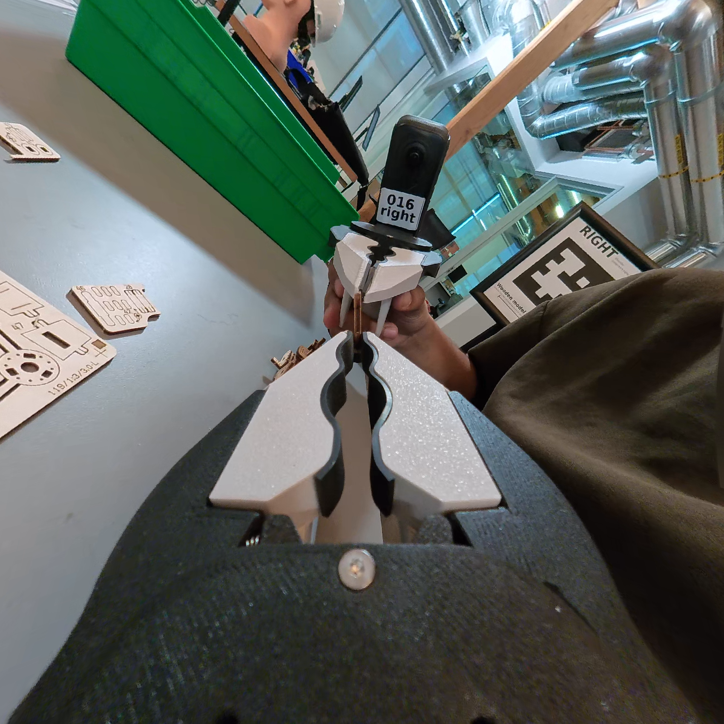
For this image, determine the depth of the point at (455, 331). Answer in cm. 304.6 centimetres
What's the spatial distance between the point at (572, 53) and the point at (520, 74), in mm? 463 millimetres
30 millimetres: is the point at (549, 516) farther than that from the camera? yes
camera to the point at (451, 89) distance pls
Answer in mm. 4463 millimetres
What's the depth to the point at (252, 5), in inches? 155.5 inches
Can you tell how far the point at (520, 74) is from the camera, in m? 2.141 metres
